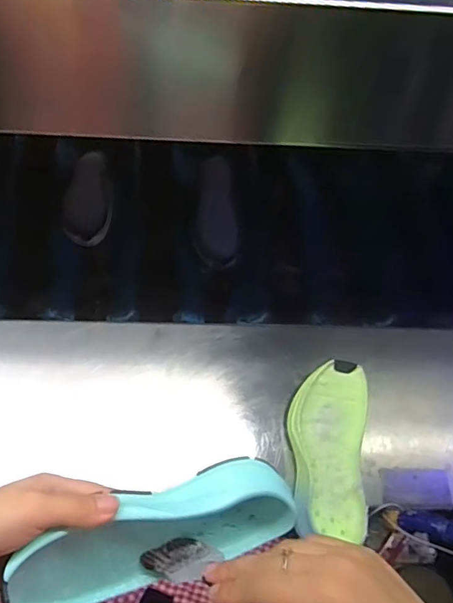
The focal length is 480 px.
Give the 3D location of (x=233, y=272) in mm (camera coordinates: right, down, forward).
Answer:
(3, -39, 821)

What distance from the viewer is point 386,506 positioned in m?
0.598

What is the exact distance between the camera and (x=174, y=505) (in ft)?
1.002

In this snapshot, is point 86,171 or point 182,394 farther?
point 86,171

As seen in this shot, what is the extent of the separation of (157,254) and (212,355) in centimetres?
19.1

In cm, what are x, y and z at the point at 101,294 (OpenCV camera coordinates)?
(-21.1, -0.7, 77.9)

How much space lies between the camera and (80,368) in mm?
579

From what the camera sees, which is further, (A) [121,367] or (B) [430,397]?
(B) [430,397]

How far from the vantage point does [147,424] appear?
22.38 inches

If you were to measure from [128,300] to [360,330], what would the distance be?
34.0 cm

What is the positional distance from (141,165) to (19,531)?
2.136 feet

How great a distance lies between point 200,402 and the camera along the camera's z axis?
59.0cm

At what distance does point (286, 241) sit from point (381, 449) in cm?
37.0

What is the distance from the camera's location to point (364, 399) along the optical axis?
2.034 ft

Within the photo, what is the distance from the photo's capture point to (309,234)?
844mm

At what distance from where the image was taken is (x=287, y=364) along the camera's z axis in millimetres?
657

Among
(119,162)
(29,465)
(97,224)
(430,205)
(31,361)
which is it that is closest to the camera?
(29,465)

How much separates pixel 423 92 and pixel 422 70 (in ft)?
0.085

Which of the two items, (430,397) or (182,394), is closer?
(182,394)

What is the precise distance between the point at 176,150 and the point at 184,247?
196 millimetres

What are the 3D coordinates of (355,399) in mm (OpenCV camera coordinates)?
(151, 127, 617)

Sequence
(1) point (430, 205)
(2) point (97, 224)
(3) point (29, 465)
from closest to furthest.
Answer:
(3) point (29, 465) → (2) point (97, 224) → (1) point (430, 205)

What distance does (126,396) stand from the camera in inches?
22.75
